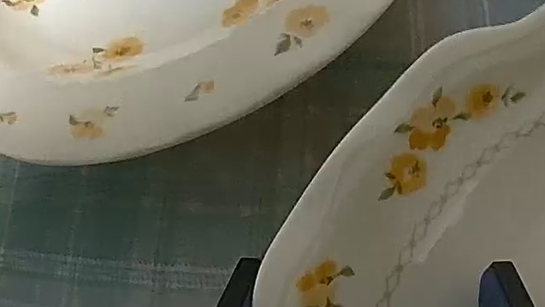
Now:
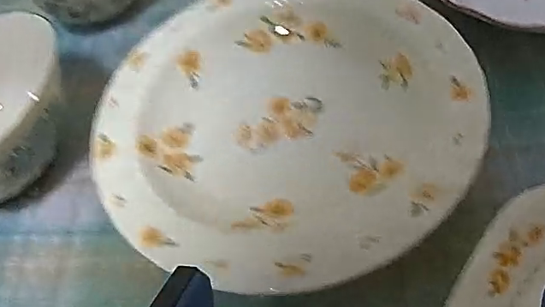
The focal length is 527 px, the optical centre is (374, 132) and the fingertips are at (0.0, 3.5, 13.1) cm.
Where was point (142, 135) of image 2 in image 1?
out of view
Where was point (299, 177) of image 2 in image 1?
[164, 8]
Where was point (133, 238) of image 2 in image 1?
out of view
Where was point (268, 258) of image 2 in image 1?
[66, 111]
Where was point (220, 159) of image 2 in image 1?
out of view
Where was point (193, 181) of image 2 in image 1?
[37, 16]
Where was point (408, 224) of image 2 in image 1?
[268, 65]
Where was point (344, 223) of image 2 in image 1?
[188, 65]
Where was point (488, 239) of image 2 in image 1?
[396, 98]
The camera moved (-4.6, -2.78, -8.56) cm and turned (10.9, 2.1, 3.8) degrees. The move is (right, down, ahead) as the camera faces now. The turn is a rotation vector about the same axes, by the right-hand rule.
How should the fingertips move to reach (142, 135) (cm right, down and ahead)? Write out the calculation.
Match in image 1: out of view, so can't triangulate
Depth ≈ 25.5 cm
Right of the camera ≈ -12.0 cm
Down from the camera ≈ 0.1 cm
Offset = (right, down, depth) − fingertips = (-12.0, 0.1, 25.5) − (0.0, 3.5, 13.1) = (-12.0, -3.4, 12.4) cm
Between the fingers? no
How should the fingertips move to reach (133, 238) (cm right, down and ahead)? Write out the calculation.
Match in image 1: out of view, so can't triangulate
Depth ≈ 21.3 cm
Right of the camera ≈ -10.7 cm
Down from the camera ≈ 4.7 cm
Offset = (right, down, depth) − fingertips = (-10.7, 4.7, 21.3) − (0.0, 3.5, 13.1) = (-10.7, 1.2, 8.2) cm
Between the fingers? no
